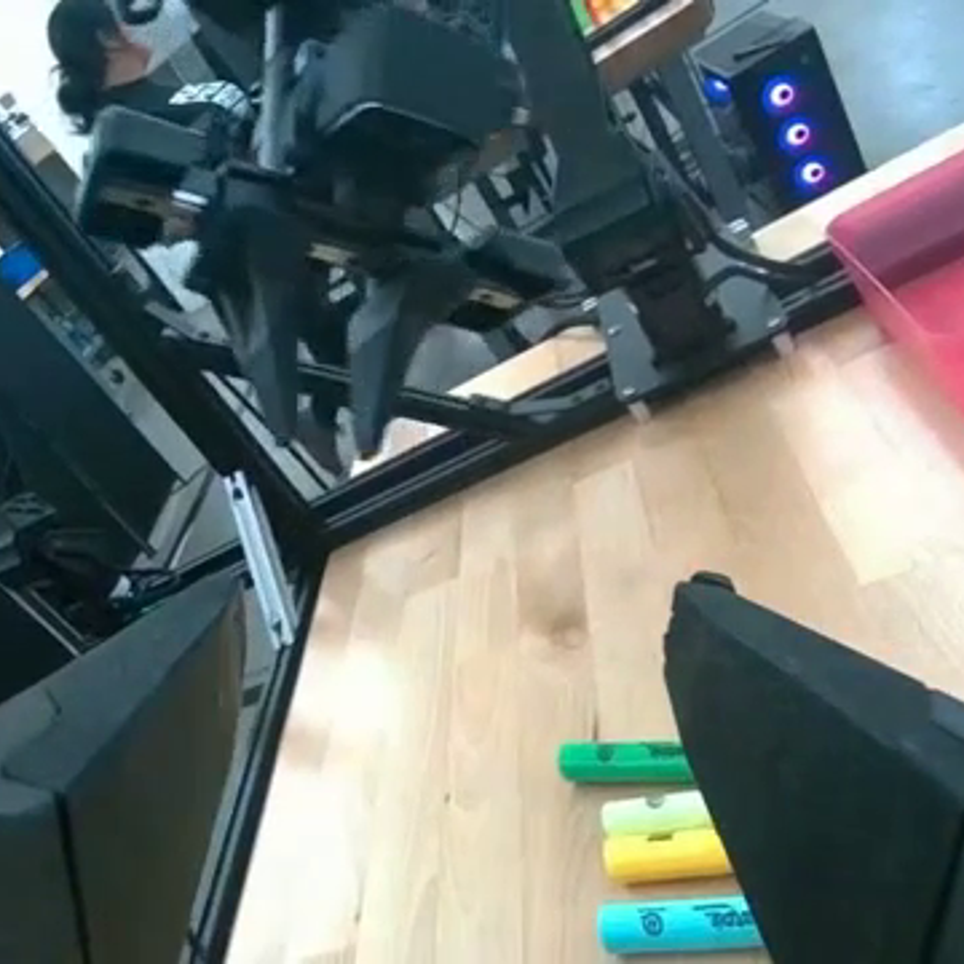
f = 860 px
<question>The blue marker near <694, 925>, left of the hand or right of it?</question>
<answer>right</answer>
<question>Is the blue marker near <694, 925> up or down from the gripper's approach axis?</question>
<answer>down</answer>
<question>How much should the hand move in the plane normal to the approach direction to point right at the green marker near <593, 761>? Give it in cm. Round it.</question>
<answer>right 9 centimetres, down 21 centimetres</answer>
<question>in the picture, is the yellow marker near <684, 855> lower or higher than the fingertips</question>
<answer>lower</answer>
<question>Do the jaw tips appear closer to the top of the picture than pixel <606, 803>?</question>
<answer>yes</answer>
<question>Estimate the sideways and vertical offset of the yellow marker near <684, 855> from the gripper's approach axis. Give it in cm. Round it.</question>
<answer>right 11 centimetres, down 21 centimetres</answer>
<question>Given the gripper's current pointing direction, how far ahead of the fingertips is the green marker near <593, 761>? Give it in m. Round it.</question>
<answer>0.24 metres</answer>
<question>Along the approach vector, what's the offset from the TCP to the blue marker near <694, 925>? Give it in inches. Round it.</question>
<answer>6 inches</answer>
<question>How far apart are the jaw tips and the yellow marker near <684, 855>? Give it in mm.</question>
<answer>295 millimetres</answer>
